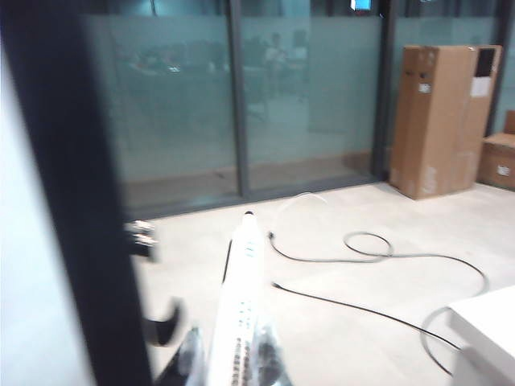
* **the tall brown cardboard box measured width:** 61 cm
* **estimated 3D distance, the smaller carton at (499, 161) to the tall brown cardboard box at (440, 113):** 72 cm
* **the tall brown cardboard box distance to camera:** 237 cm
* **depth reading for the smaller carton:** 268 cm
* **max dimension of the tall brown cardboard box:** 100 cm
